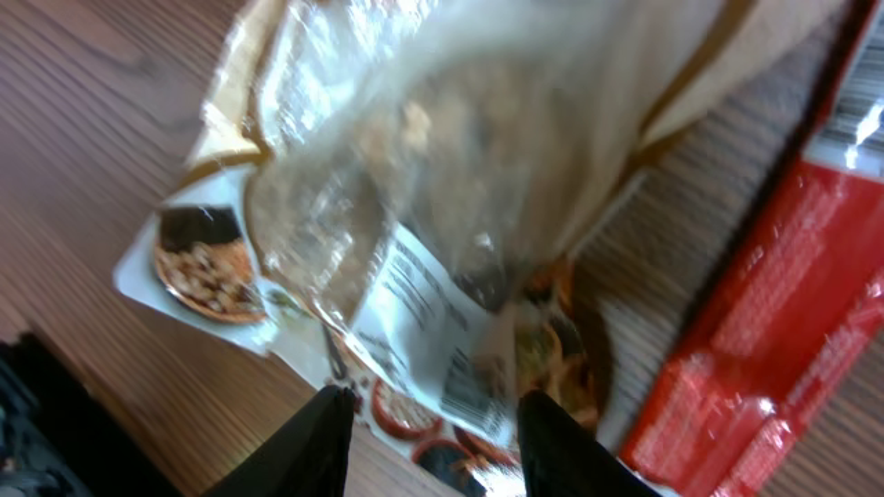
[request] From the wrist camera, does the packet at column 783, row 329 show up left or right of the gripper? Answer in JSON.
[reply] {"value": "right"}
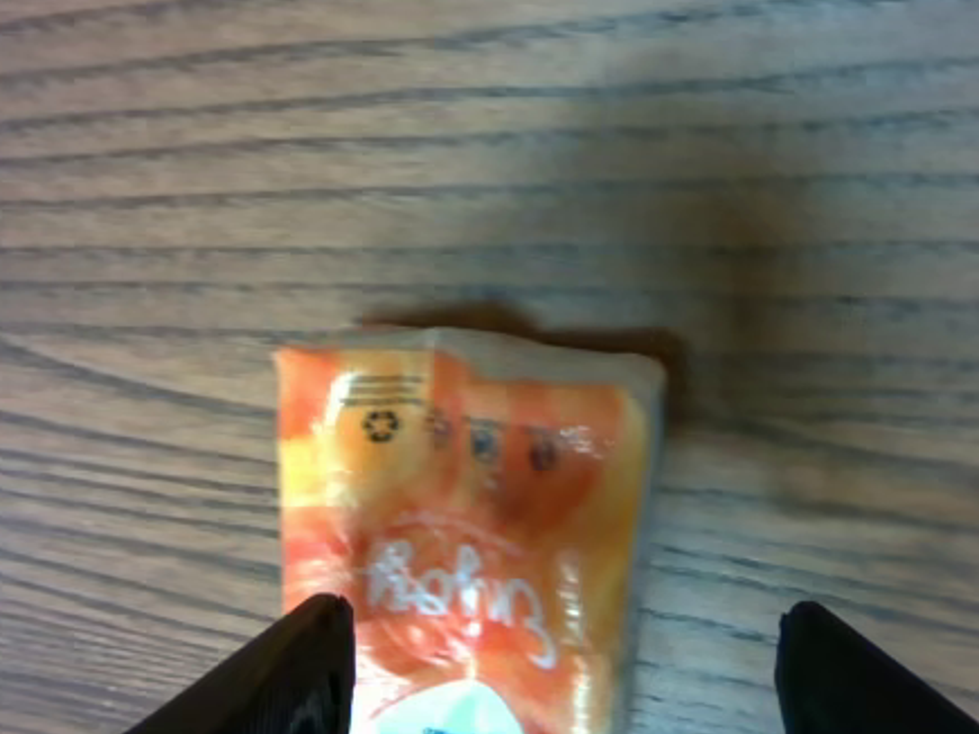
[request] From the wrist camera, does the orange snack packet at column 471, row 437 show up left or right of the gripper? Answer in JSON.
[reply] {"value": "left"}
